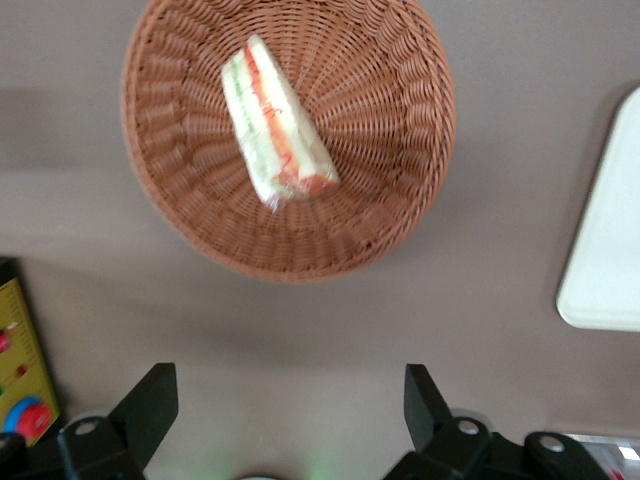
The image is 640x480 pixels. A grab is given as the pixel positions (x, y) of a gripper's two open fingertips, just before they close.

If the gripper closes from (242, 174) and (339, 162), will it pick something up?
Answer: Yes

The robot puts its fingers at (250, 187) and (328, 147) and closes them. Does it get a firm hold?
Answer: Yes

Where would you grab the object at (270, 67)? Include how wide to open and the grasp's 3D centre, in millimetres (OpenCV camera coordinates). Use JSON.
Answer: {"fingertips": [[236, 184], [324, 116]], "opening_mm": 89, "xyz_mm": [-35, -72, 301]}

